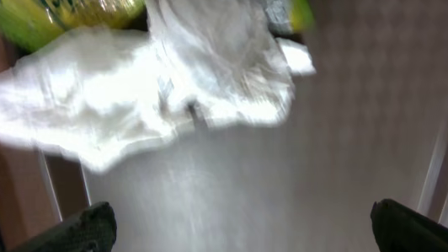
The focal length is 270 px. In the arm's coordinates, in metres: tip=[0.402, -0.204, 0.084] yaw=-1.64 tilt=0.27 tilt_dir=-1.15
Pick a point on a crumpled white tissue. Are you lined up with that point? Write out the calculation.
Crumpled white tissue: pixel (139, 105)
Going straight down, the gripper lands at: (208, 127)
Offset right in the picture ≈ -0.038 m
Offset up in the picture ≈ 0.023 m
Picture right, in the arm's axes = (cos(yaw), sin(yaw)) = (cos(-1.64), sin(-1.64)) = (-0.069, -0.998)
Picture up, in the arm's axes = (-sin(yaw), cos(yaw)) = (0.998, -0.069)
Move = offset right × picture right + offset up × picture up = -0.038 × (-0.069, -0.998) + 0.023 × (0.998, -0.069) = (0.026, 0.036) m
New position = tip + move = (0.402, -0.204) + (0.026, 0.036) = (0.428, -0.168) m
Distance to move = √(0.026² + 0.036²) = 0.044 m
Lined up (within 0.02 m)? 0.044 ≥ 0.02, so no
